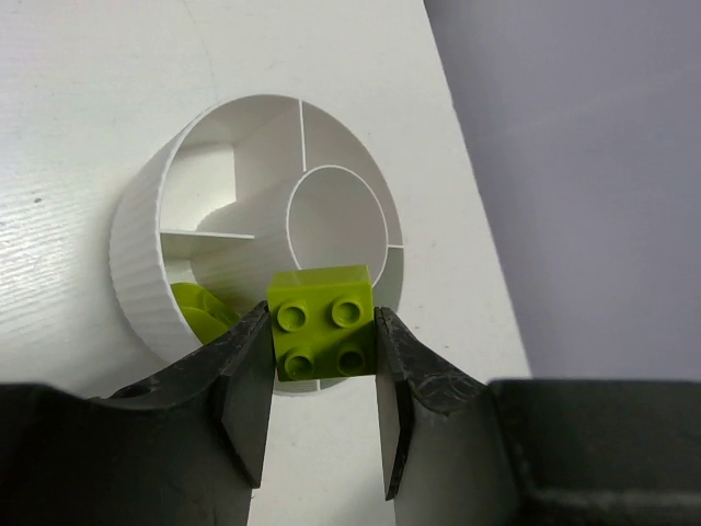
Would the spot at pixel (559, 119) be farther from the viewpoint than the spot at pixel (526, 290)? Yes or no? no
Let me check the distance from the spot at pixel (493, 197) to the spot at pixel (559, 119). ~120 mm
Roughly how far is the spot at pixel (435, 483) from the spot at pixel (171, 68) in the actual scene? ~291 mm
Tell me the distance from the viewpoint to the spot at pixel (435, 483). ~61 mm
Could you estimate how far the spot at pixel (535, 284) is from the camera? ~574 mm
